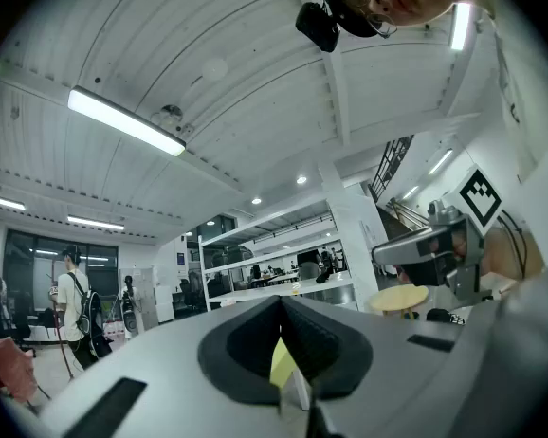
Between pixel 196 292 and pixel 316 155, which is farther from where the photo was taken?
pixel 196 292

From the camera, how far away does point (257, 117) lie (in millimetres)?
1474

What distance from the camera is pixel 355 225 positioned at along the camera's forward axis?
161.7 cm

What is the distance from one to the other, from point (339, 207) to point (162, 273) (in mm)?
5199

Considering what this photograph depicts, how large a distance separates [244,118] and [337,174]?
1.40 meters

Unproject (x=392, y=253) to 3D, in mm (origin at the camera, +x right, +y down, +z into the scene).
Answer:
(152, 43, 150)

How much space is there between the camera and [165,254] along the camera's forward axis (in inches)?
162.39

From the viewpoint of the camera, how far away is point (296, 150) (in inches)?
83.76

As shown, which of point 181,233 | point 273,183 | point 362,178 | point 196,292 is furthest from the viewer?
point 362,178

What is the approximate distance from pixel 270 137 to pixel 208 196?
1.72 meters

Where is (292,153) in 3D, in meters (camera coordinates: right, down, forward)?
(0.293, -1.055, 2.173)

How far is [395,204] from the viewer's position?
14.970 feet

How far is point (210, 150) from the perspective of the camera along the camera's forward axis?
68.58 inches

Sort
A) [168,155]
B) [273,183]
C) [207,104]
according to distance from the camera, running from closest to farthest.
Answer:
[207,104], [168,155], [273,183]

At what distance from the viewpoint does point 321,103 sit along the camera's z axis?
4.645 feet

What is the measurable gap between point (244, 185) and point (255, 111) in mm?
1383

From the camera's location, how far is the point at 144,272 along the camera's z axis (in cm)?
303.8

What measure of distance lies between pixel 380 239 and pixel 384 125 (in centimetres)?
271.1

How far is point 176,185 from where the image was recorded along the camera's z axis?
85.38 inches

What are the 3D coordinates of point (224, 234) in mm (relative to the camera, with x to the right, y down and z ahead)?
(-680, 211, 1885)

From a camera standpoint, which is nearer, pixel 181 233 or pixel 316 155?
pixel 316 155

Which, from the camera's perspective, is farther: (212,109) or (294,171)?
(294,171)

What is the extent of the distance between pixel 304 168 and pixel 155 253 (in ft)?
16.52
